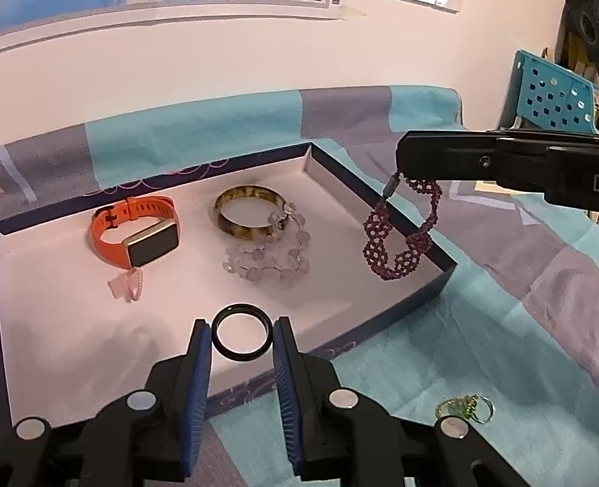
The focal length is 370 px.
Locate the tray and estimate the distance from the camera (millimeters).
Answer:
(380,315), 208 millimeters

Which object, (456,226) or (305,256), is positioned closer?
(305,256)

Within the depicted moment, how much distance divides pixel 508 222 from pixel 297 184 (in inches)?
9.51

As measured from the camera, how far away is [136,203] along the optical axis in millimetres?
267

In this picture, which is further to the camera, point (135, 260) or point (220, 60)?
point (220, 60)

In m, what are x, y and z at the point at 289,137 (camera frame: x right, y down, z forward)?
(-0.011, -0.131, 0.442)

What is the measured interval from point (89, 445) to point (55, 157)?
32.3cm

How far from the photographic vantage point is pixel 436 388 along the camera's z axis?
0.21 meters

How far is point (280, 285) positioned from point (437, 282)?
0.359 feet

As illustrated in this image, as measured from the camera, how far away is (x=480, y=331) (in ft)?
0.81

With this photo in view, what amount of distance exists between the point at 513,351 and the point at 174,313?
0.808 ft

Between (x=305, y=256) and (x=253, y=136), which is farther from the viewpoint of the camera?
(x=253, y=136)

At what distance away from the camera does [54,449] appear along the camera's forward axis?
58mm

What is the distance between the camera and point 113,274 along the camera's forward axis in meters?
0.23

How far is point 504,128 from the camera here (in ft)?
2.76

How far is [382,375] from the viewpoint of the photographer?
213 mm

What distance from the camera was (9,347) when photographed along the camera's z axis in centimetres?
16.8

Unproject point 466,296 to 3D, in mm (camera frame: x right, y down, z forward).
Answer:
(136, 42, 274)
